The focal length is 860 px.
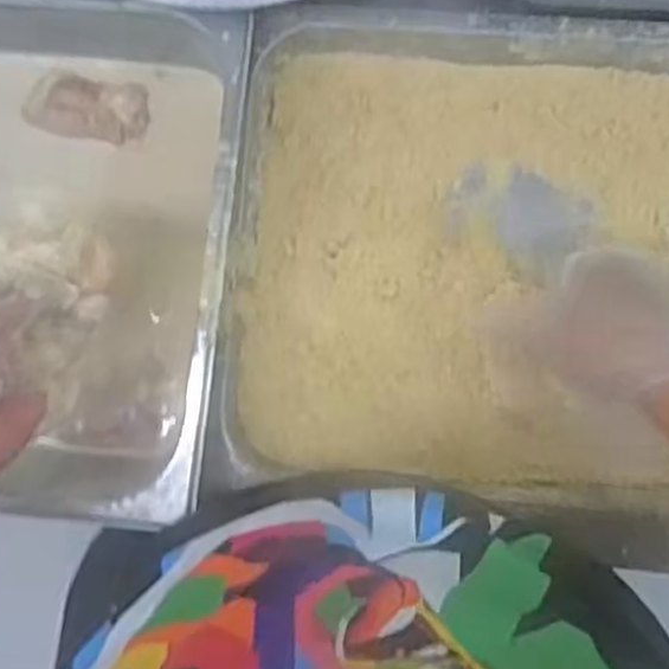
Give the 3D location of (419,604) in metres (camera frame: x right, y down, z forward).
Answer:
(0.033, 0.098, 0.343)

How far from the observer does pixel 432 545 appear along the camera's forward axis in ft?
1.271

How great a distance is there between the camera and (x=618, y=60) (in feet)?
1.808

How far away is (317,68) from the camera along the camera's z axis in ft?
1.909

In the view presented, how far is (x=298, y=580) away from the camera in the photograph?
0.356 meters

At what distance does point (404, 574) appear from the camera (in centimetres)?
36.3

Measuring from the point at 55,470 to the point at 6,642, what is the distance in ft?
0.417

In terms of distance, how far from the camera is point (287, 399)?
1.942 feet

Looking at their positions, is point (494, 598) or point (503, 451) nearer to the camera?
point (494, 598)

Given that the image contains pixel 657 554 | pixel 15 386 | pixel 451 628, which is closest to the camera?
pixel 451 628

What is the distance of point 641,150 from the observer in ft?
1.925

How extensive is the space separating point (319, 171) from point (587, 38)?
0.206 metres

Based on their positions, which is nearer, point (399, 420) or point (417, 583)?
point (417, 583)

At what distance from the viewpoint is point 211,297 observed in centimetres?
52.6

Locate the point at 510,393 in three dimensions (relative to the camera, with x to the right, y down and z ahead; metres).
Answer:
(0.119, 0.037, 0.586)

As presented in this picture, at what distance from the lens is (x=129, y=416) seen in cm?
61.7

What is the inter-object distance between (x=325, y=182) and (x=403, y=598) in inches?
12.90

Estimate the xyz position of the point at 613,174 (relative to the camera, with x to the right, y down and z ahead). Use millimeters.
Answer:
(201, -115, 594)

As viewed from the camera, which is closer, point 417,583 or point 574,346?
point 417,583

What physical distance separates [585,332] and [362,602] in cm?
22.1

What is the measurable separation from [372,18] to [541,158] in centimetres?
15.8

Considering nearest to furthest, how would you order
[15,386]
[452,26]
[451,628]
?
[451,628] < [15,386] < [452,26]

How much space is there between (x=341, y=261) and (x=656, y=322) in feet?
0.750
